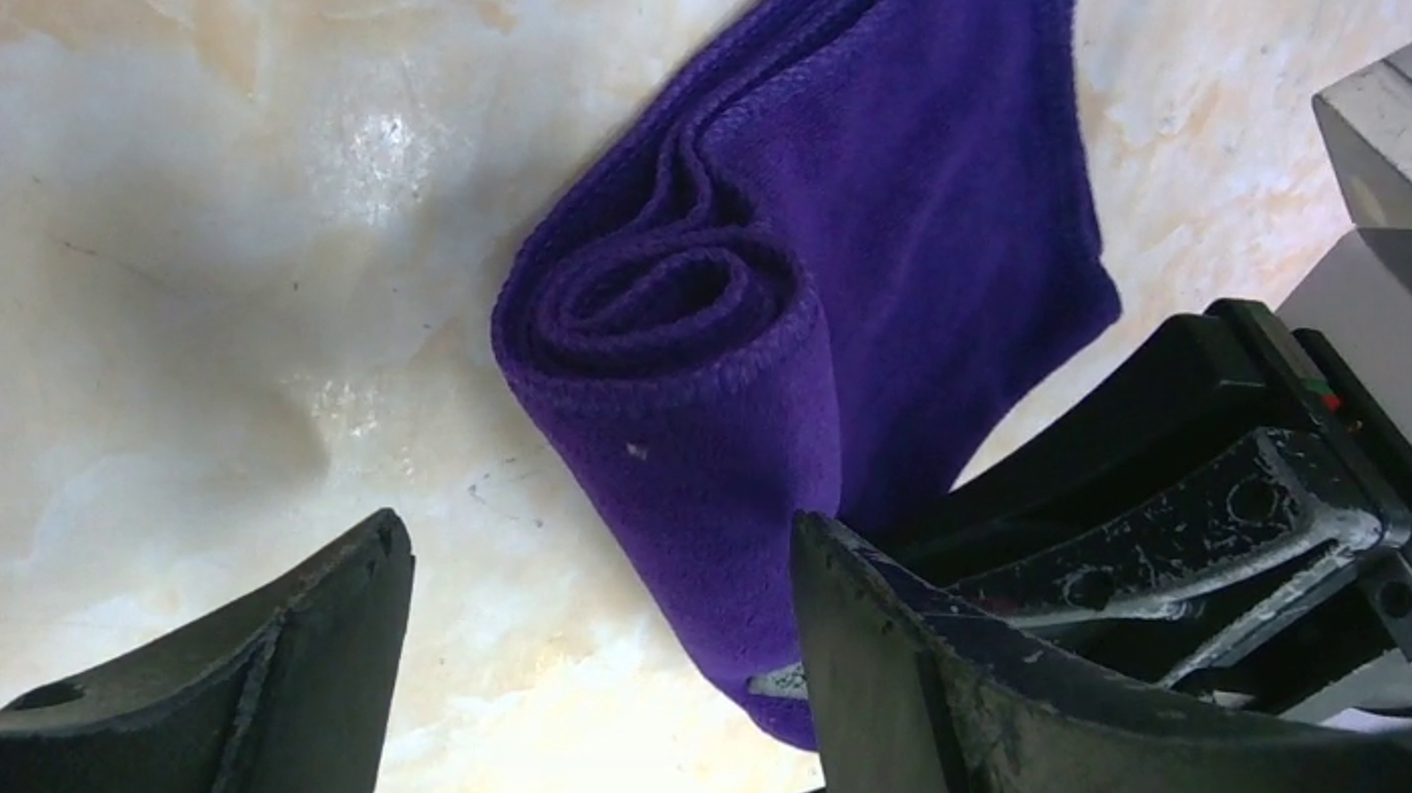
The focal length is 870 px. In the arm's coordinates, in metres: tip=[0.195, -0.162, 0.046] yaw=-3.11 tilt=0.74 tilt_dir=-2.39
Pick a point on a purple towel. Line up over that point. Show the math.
Purple towel: pixel (861, 300)
Going straight down, the gripper lands at: (487, 448)
Offset right in the image ≈ 0.101 m
Offset up in the image ≈ 0.019 m
Image right, in the arm's axes = (cos(yaw), sin(yaw)) = (cos(-3.11), sin(-3.11)) = (-1.000, -0.032)
Image up, in the arm's axes = (-sin(yaw), cos(yaw)) = (0.032, -1.000)
Move = offset right × image right + offset up × image up = 0.101 × (-1.000, -0.032) + 0.019 × (0.032, -1.000) = (-0.100, -0.022) m
Goal = tip + move = (0.195, -0.162) + (-0.100, -0.022) = (0.095, -0.184) m
Distance to move = √((-0.100)² + (-0.022)²) = 0.102 m
Lined up before moving (within 0.02 m)? 0.102 ≥ 0.02, so no
